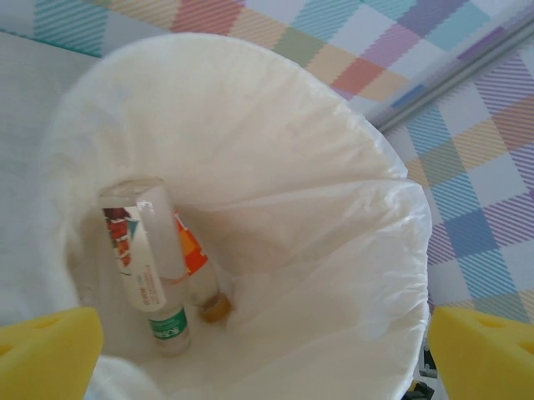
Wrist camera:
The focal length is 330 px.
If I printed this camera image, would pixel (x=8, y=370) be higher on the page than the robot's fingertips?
no
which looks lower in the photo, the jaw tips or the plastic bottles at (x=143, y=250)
the jaw tips
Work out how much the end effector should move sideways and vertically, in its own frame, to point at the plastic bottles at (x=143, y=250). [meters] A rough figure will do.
left by 0.12; down by 0.12
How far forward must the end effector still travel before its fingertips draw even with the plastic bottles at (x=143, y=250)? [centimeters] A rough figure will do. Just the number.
21
